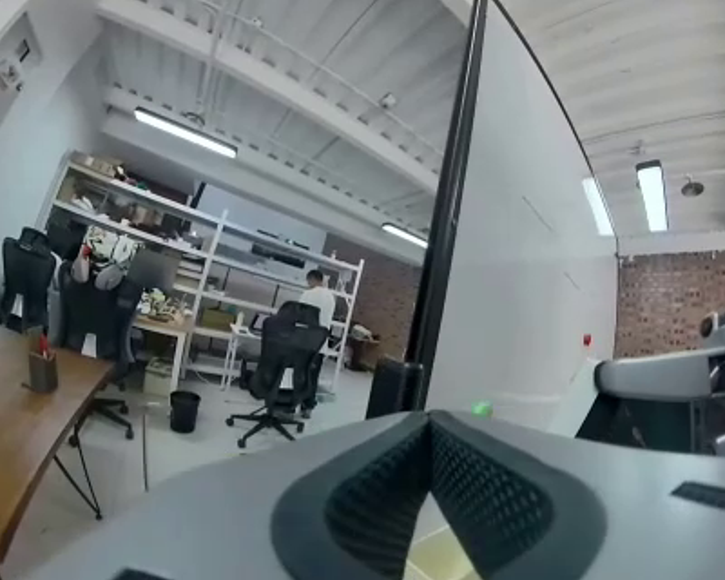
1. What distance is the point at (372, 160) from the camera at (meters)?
3.748
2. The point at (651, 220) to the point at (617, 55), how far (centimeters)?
201.1
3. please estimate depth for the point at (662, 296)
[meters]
2.406
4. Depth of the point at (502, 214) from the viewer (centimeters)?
32.1
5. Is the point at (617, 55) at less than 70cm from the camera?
No
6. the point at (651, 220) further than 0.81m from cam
Yes
